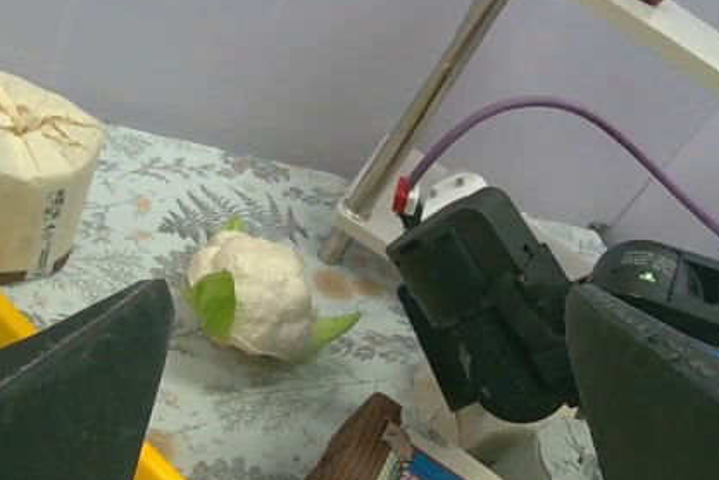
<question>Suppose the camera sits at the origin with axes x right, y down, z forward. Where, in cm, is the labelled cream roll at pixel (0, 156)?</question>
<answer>(-23.5, -3.9, 42.4)</answer>
